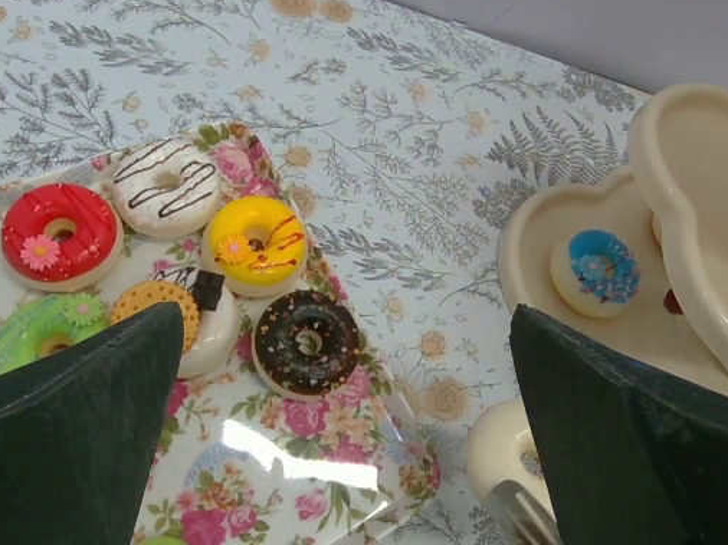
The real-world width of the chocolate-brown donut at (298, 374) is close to 7 cm.
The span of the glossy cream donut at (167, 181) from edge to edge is 7 cm.
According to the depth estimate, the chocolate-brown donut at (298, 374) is 34 cm from the camera.
